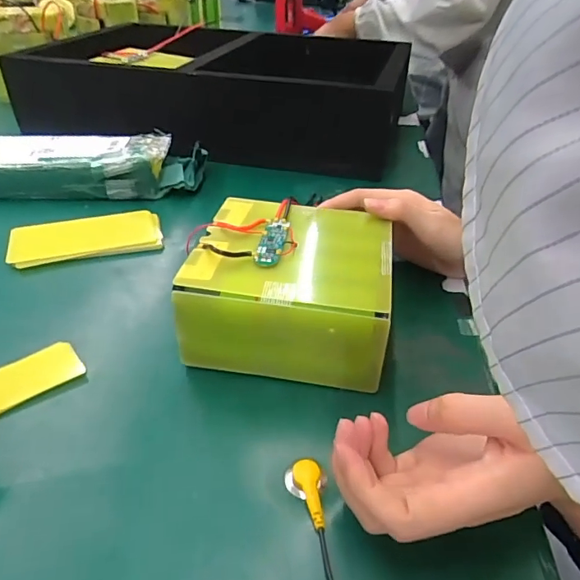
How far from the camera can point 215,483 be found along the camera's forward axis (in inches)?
10.93

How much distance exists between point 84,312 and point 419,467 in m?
0.297

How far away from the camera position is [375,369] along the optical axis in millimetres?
318

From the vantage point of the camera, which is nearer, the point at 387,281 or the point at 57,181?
the point at 387,281

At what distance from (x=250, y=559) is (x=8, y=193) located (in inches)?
20.21

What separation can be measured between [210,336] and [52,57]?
0.561m

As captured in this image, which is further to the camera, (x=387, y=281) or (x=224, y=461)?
(x=387, y=281)

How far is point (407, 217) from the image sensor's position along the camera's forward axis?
0.391 meters

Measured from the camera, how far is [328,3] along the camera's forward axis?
1853 millimetres

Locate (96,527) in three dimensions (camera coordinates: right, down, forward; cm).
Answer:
(-10.3, 12.7, 25.5)

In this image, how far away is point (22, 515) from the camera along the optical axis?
0.256m

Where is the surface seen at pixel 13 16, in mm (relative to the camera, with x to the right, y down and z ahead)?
(-463, -459, 801)

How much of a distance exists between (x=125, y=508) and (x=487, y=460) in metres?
0.193

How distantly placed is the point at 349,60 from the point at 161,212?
0.492 meters

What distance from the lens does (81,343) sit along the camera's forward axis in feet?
1.226

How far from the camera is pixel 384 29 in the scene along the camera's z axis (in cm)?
86.0

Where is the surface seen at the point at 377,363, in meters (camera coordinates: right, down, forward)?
(0.058, 0.049, 0.316)

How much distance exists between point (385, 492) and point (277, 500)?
74 millimetres

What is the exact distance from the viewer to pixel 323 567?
0.244 meters

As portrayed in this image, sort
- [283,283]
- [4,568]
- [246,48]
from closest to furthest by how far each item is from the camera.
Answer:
[4,568] → [283,283] → [246,48]

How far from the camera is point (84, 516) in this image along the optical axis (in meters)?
0.260

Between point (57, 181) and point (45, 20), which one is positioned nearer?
point (57, 181)

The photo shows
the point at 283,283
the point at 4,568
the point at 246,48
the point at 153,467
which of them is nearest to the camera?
the point at 4,568
